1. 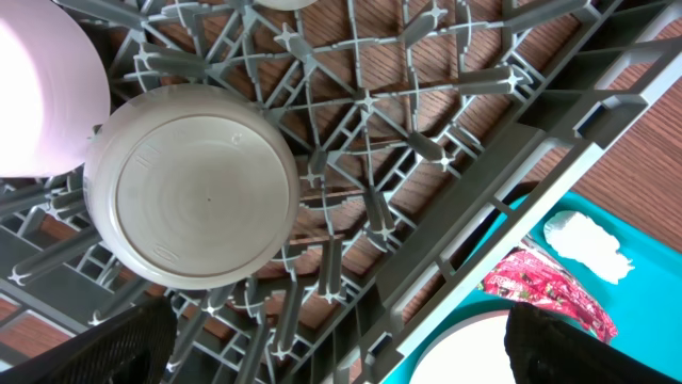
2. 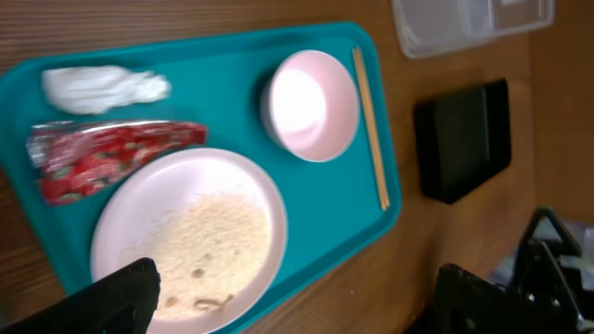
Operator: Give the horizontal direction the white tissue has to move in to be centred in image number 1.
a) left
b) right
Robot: a
